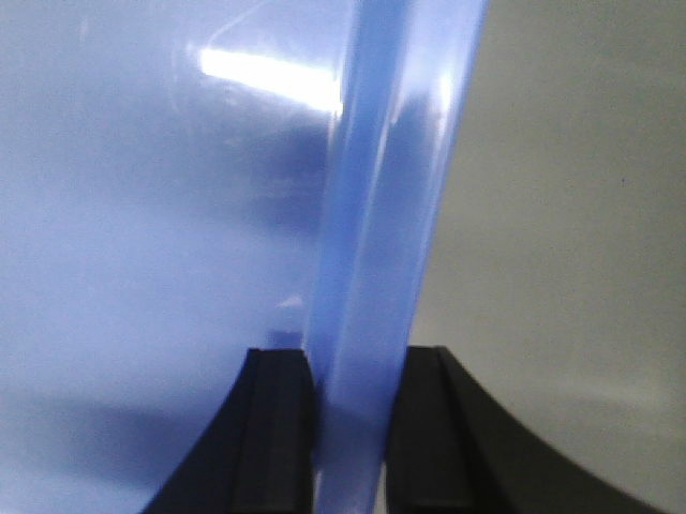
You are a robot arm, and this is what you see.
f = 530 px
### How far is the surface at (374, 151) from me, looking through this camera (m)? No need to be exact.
0.11 meters

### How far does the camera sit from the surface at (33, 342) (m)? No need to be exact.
0.15 meters

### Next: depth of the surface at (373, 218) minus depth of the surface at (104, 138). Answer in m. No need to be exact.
-0.04 meters

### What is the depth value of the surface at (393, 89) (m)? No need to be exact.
0.10 meters

